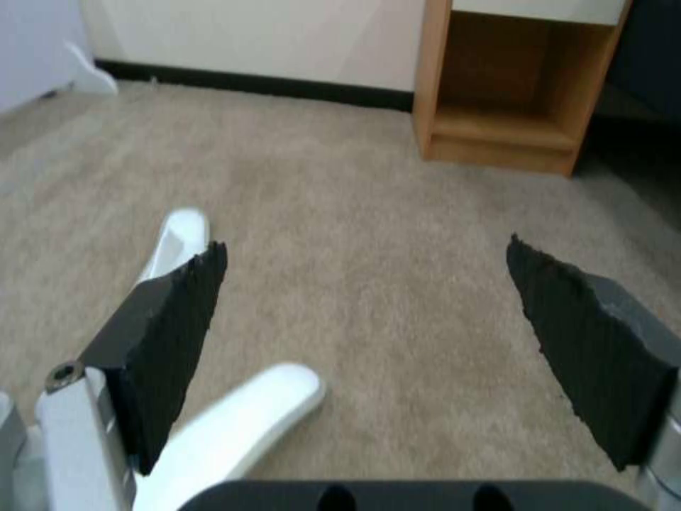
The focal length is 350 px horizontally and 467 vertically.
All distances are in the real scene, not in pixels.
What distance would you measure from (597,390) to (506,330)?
0.490 m

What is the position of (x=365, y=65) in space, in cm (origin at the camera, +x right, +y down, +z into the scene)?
(8.2, -47.1, 113.2)

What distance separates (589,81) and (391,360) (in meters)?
0.763

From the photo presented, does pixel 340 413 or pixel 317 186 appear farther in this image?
pixel 317 186

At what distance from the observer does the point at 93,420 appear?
0.063m

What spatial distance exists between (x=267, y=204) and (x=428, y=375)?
432mm

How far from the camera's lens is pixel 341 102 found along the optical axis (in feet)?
3.900

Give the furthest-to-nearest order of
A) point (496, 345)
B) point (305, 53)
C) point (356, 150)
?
1. point (305, 53)
2. point (356, 150)
3. point (496, 345)

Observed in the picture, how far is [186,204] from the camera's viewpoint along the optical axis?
0.714 meters

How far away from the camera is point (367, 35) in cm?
109.2

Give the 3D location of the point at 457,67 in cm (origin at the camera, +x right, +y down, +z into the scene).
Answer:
(36.7, -44.5, 107.9)

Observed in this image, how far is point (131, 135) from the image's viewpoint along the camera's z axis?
0.920 meters

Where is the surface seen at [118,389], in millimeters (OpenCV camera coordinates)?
(-47, 21, 73)

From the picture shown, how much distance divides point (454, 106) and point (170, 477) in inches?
38.39

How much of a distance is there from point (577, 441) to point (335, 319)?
330mm

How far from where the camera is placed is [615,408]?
0.080 meters

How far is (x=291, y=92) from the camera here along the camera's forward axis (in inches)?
46.73

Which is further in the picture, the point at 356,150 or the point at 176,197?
the point at 356,150

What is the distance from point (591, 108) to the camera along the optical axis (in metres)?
0.834

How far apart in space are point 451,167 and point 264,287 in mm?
575

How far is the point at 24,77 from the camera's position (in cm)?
95.9

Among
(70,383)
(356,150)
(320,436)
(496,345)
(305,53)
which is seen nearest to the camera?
(70,383)

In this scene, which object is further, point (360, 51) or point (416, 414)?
point (360, 51)
